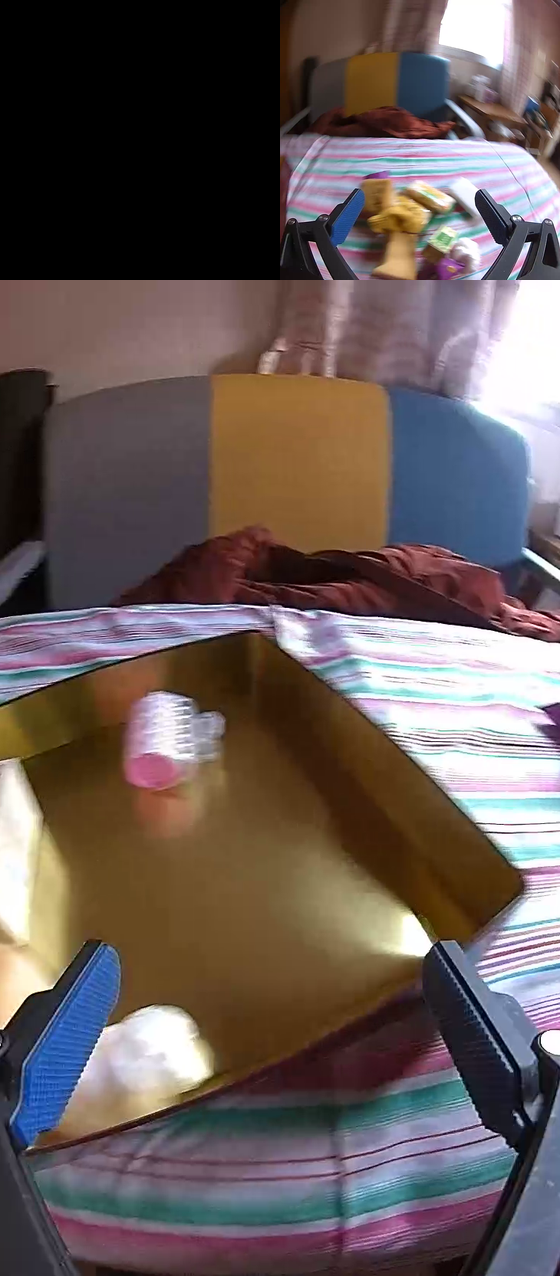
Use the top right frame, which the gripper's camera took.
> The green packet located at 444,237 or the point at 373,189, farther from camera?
point at 373,189
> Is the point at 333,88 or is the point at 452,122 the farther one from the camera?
point at 333,88
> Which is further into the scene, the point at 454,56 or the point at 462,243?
point at 454,56
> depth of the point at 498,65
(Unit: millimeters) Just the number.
1130
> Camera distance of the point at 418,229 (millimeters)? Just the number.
169
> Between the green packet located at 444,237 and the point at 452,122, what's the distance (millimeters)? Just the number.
583
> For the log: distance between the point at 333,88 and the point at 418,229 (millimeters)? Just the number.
1063
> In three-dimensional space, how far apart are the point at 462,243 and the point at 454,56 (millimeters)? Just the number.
1382
